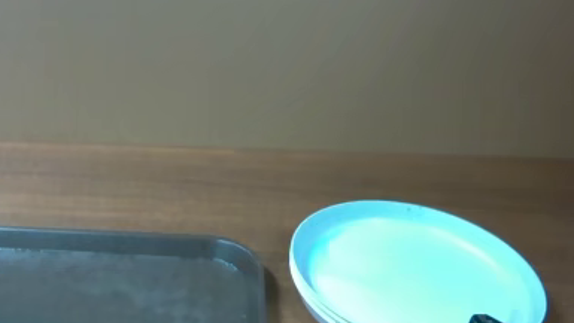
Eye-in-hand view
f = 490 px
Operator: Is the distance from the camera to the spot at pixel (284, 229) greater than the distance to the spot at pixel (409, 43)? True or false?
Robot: false
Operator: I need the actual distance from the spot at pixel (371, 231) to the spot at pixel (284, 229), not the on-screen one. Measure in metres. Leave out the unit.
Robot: 0.081
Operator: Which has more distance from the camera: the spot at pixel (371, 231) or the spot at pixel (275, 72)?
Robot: spot at pixel (275, 72)
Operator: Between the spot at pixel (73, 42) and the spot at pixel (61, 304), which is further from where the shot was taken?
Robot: spot at pixel (73, 42)
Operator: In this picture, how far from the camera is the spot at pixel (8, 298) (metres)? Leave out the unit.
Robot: 0.344
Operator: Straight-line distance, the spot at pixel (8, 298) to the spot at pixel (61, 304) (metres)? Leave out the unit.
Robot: 0.043
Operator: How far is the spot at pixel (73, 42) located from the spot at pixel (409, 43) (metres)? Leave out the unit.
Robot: 0.399
